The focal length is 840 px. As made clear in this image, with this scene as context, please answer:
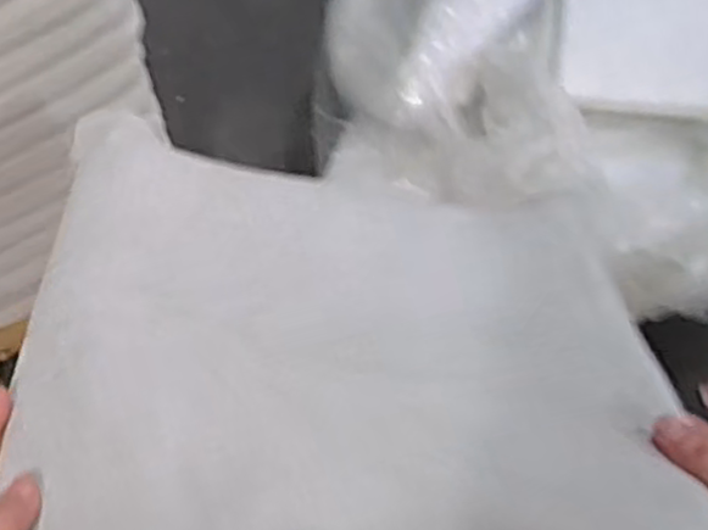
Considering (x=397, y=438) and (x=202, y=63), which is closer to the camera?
(x=397, y=438)

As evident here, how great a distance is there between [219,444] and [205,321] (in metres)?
0.105

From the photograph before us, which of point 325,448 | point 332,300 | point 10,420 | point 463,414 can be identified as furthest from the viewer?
point 332,300

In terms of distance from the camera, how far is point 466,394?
55.3cm

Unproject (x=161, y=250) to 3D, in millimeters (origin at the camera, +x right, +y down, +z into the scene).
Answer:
(-136, -10, 576)

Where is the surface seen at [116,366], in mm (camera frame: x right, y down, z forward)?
(-140, 60, 475)

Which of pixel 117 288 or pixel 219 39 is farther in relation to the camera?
pixel 219 39

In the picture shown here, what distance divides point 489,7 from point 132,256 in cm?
114.8

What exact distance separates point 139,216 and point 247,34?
135.9cm

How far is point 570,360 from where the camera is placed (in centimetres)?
60.2

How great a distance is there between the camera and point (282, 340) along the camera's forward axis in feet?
1.795

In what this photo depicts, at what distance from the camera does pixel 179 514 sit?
0.411 m

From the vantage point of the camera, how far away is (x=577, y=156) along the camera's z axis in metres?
1.372

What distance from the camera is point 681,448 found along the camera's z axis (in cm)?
54.2

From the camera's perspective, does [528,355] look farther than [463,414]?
Yes

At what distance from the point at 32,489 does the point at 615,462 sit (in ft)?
1.128

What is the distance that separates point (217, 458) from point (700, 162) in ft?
4.453

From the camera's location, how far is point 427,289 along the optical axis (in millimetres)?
632

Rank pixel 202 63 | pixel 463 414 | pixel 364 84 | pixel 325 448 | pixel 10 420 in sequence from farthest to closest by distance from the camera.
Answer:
pixel 202 63 > pixel 364 84 > pixel 463 414 > pixel 325 448 > pixel 10 420

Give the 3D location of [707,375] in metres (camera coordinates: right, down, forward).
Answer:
(0.668, 0.225, 1.742)

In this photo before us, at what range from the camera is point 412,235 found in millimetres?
689

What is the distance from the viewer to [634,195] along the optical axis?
4.687ft

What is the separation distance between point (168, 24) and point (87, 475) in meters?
1.703
